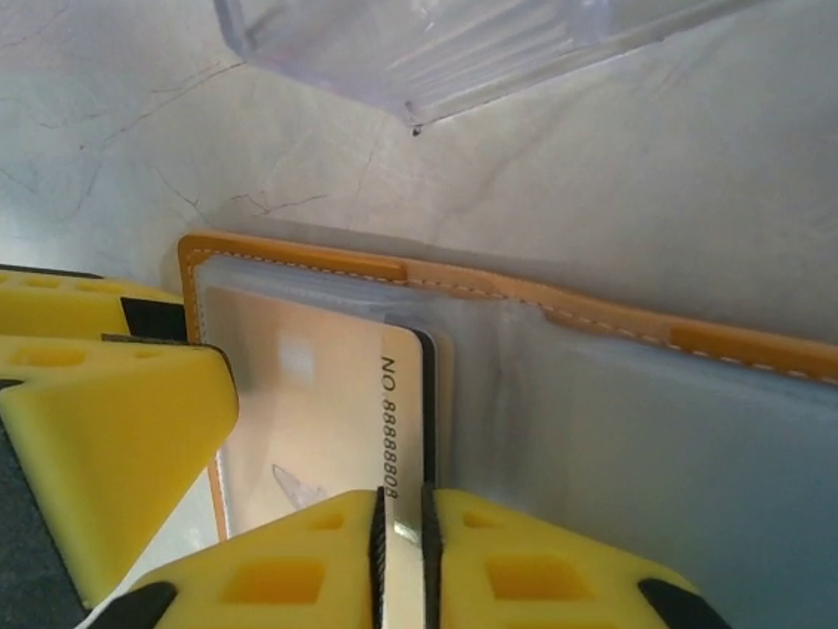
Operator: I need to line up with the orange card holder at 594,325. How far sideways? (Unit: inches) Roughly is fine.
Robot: Right: 1 inch
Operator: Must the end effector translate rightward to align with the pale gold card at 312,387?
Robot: No
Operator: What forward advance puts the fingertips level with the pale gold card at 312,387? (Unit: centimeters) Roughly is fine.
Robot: 2 centimeters
